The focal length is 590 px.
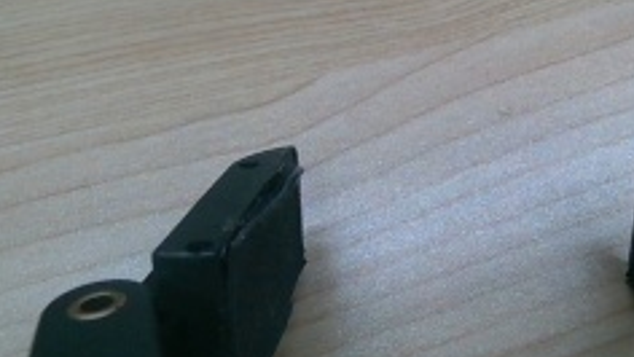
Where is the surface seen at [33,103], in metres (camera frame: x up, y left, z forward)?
(0.016, 0.060, 0.136)

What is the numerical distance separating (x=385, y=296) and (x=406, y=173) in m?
0.025

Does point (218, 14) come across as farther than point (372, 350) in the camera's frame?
Yes

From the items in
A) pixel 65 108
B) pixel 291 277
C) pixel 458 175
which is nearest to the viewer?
pixel 291 277

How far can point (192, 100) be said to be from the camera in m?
0.131

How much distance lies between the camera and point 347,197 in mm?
115

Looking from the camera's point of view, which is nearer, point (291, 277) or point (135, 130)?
point (291, 277)

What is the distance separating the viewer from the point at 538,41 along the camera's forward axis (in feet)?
0.415

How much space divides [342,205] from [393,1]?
55mm

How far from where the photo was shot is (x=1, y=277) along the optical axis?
0.385 feet

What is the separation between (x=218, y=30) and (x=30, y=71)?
0.042 m

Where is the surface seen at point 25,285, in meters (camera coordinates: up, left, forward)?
(-0.019, 0.052, 0.116)

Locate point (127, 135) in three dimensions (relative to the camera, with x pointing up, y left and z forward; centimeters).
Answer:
(0.9, 3.8, 12.9)

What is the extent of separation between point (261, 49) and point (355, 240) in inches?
2.04

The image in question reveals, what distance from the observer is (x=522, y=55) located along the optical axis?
12.5 centimetres

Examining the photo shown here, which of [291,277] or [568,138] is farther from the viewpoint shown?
[568,138]

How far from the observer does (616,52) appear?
0.401 feet

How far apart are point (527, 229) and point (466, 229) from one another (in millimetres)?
12

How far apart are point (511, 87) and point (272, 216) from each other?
0.226 feet

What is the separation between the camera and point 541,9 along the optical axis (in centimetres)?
13.1

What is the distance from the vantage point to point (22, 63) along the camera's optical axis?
0.143 meters

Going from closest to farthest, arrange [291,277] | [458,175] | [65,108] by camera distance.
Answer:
[291,277] → [458,175] → [65,108]

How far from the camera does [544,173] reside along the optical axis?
111 millimetres
